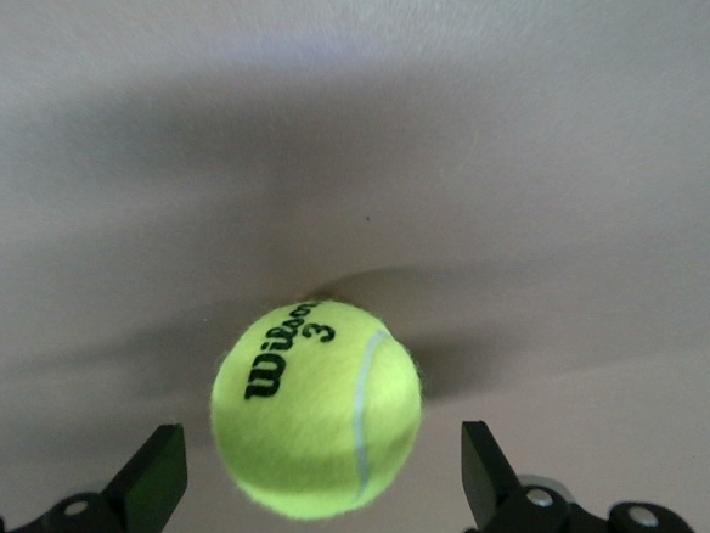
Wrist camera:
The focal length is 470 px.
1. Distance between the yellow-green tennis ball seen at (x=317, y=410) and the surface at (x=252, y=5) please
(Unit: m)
0.12 m
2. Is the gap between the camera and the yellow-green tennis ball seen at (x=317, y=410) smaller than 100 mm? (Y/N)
N
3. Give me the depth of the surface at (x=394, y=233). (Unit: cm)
17 cm
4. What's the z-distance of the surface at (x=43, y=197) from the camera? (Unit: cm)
16 cm
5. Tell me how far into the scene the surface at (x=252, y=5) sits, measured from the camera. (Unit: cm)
14 cm
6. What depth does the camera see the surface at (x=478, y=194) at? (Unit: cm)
16 cm
